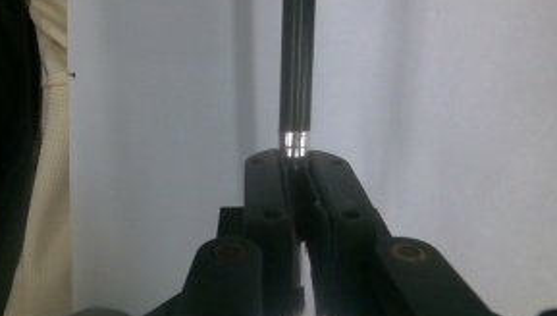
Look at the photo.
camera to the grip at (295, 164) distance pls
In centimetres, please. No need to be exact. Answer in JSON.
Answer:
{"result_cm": 10}
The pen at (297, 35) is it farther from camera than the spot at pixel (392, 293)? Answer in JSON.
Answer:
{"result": true}
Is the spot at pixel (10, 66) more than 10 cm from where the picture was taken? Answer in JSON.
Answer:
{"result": true}
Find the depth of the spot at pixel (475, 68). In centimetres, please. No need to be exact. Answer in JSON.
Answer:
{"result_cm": 16}
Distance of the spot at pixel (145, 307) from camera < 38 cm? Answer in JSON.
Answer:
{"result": true}
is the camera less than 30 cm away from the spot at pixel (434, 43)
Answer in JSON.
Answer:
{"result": true}
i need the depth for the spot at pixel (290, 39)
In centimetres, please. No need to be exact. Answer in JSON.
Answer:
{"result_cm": 9}
